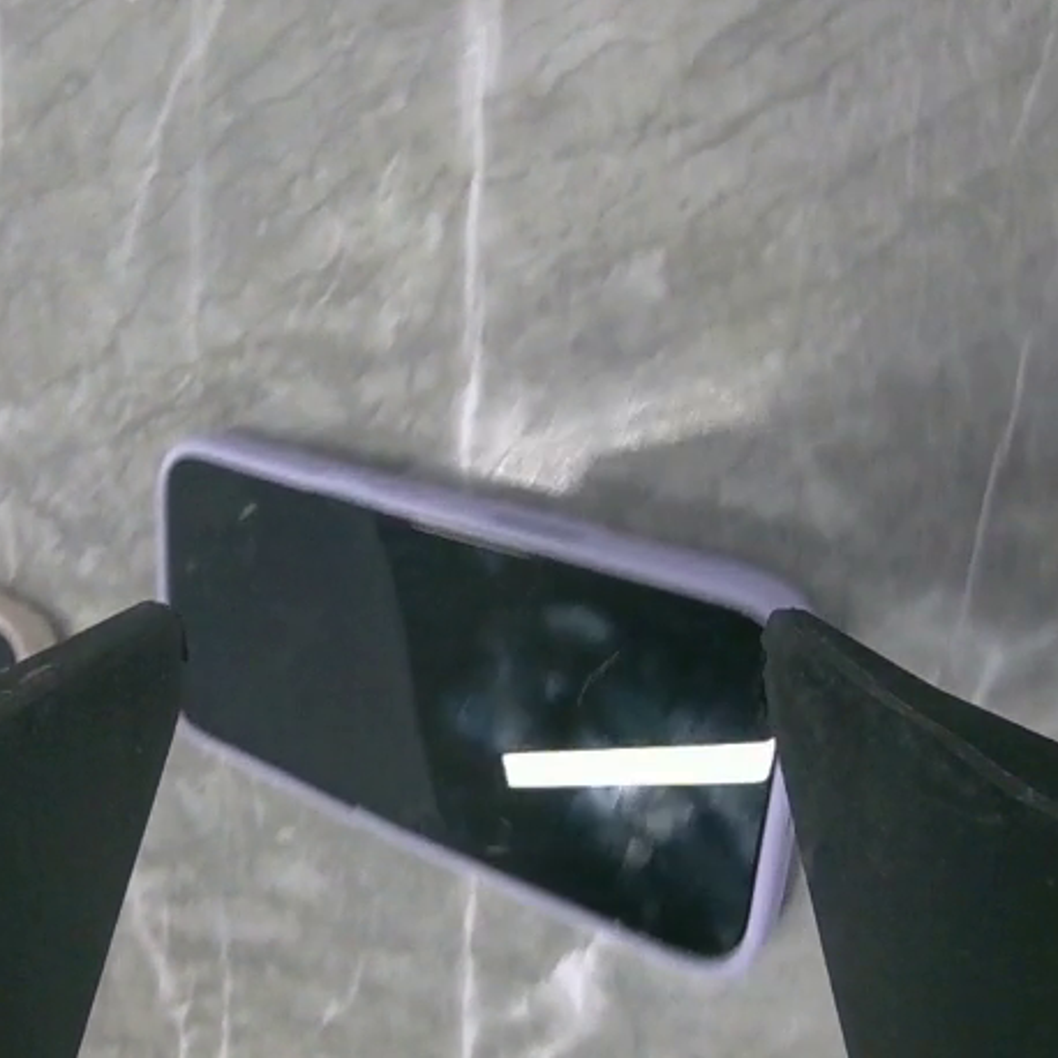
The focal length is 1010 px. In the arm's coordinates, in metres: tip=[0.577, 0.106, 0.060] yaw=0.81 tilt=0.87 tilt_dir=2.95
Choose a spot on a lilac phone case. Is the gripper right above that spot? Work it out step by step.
Lilac phone case: pixel (500, 525)
Spot straight below the gripper: (584, 575)
Gap right in the picture ≈ -0.018 m
Gap up in the picture ≈ 0.008 m
Picture right, in the arm's axes = (cos(yaw), sin(yaw)) = (cos(0.81), sin(0.81)) = (0.689, 0.724)
Picture up, in the arm's axes = (-sin(yaw), cos(yaw)) = (-0.724, 0.689)
Move = gap right * picture right + gap up * picture up = -0.018 * (0.689, 0.724) + 0.008 * (-0.724, 0.689) = (-0.018, -0.008) m
Target = tip + move = (0.577, 0.106) + (-0.018, -0.008) = (0.559, 0.098) m
Distance to move = sqrt((-0.018)^2 + (-0.008)^2) = 0.01970 m
Lined up (within 0.02 m)? 0.01970 < 0.02, so yes
